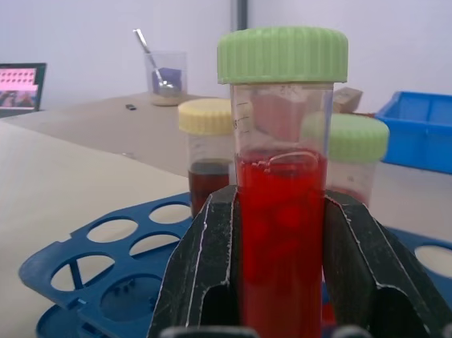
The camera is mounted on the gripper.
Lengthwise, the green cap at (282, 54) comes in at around 3.2 centimeters.
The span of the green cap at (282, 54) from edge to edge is 1.2 centimeters.
